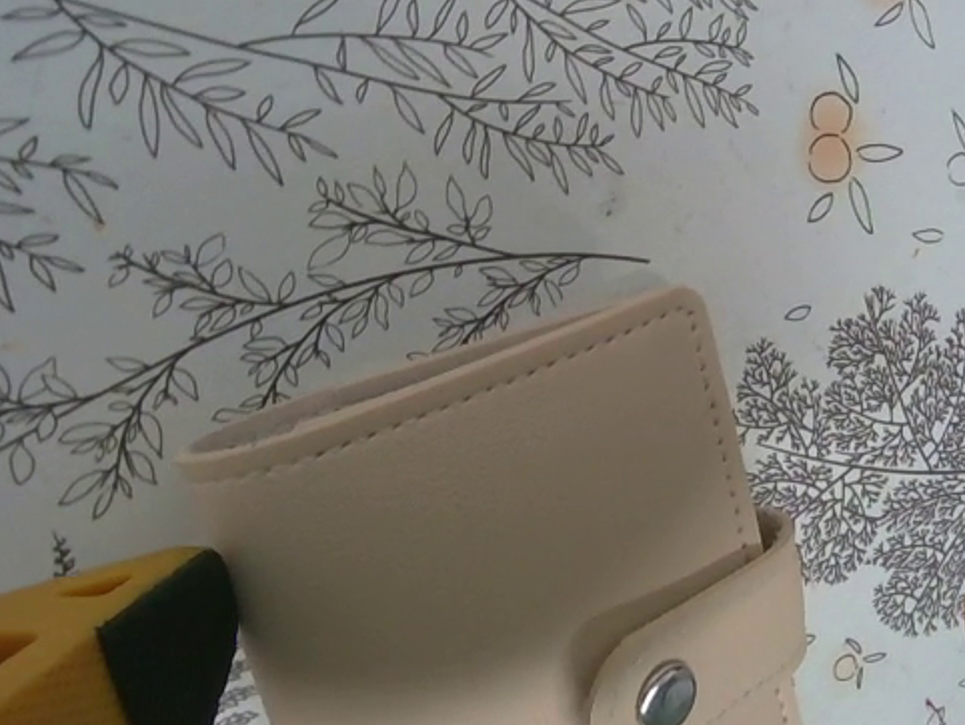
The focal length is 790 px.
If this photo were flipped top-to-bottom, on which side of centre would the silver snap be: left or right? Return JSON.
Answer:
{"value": "right"}
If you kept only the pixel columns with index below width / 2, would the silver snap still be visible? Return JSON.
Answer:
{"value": "no"}
